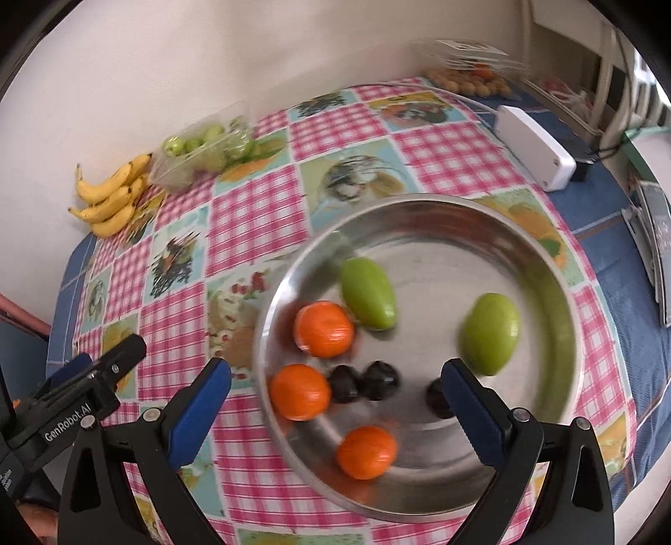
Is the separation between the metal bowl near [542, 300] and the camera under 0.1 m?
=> No
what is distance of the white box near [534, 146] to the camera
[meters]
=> In camera coordinates, the white box near [534, 146] has a depth of 0.184 m.
